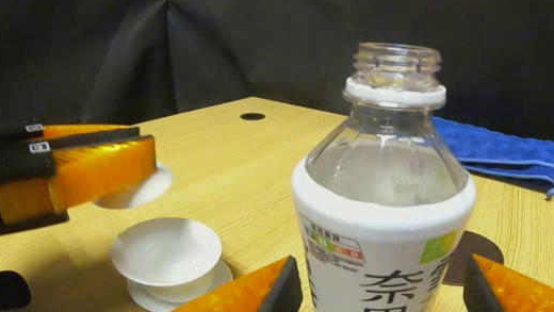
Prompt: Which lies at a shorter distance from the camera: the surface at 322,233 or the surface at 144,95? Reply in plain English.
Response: Between the surface at 322,233 and the surface at 144,95, the one that comes first in depth is the surface at 322,233.

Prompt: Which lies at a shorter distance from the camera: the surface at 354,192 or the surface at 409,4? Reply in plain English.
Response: Between the surface at 354,192 and the surface at 409,4, the one that comes first in depth is the surface at 354,192.

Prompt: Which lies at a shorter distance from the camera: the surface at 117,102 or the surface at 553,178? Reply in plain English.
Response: Between the surface at 117,102 and the surface at 553,178, the one that comes first in depth is the surface at 553,178.

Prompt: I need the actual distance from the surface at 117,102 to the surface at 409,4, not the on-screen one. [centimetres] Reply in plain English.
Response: In the real scene, the surface at 117,102 and the surface at 409,4 are separated by 83.6 centimeters, point to point.

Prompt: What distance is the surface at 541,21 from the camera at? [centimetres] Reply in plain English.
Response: The camera sees the surface at 541,21 at a depth of 33.9 centimeters.

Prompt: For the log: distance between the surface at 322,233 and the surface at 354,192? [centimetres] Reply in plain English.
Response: In the real scene, the surface at 322,233 and the surface at 354,192 are separated by 1.5 centimeters, point to point.

